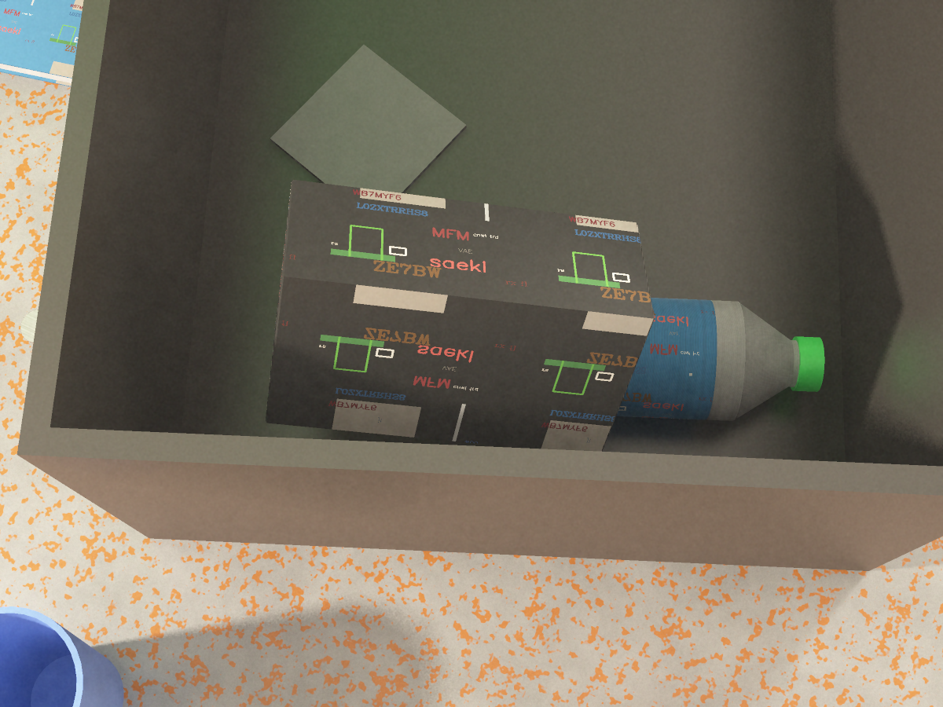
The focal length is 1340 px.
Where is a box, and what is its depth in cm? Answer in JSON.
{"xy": [455, 319], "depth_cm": 58.9}
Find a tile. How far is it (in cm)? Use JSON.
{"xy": [368, 128], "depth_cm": 81.1}
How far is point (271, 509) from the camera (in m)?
0.634
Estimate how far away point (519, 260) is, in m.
0.603
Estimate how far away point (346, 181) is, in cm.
80.1
